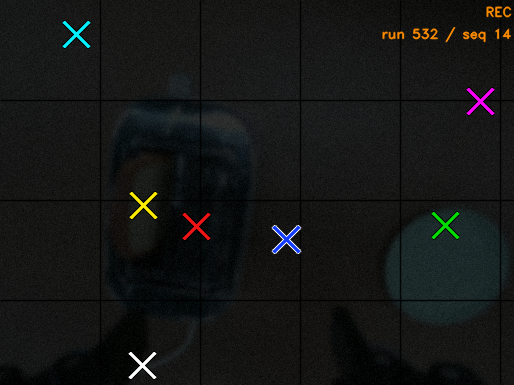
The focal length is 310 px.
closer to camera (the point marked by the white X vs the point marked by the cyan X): point marked by the cyan X
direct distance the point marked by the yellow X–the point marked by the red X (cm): 6.6
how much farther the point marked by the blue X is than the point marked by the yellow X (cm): 21.3
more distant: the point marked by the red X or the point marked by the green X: point marked by the green X
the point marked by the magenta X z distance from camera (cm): 47.7
